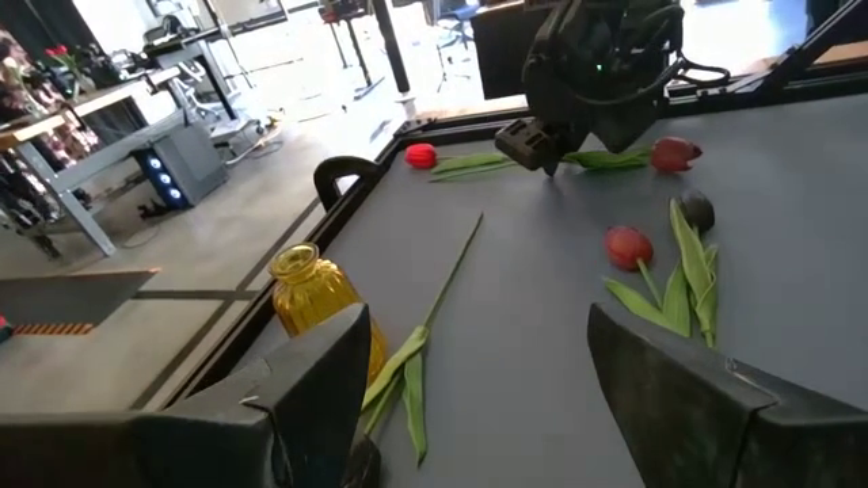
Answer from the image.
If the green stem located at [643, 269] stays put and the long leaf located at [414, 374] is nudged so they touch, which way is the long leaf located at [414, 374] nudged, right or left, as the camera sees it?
right
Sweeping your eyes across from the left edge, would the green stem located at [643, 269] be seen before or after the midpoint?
after
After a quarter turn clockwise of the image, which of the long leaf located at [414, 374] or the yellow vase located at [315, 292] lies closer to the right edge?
the yellow vase
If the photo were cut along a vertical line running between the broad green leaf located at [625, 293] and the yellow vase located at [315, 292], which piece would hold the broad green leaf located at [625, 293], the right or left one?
right
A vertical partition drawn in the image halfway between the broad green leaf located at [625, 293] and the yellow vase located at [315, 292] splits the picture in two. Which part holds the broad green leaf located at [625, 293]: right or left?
right
